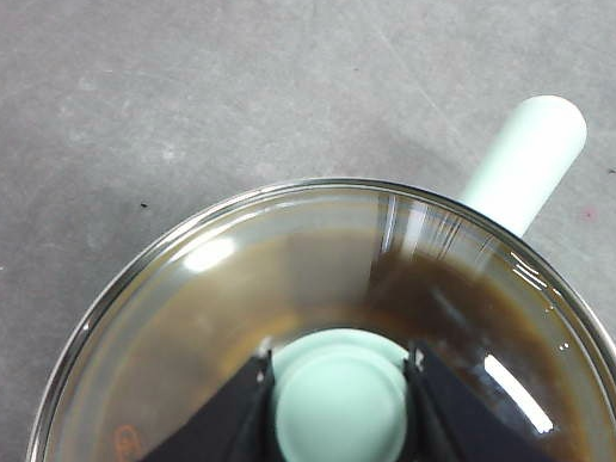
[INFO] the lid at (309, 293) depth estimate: 163 mm
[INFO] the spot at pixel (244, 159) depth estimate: 353 mm
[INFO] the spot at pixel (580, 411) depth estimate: 143 mm
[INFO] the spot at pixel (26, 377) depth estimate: 300 mm
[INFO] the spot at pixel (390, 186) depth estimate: 169 mm
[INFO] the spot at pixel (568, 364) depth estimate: 147 mm
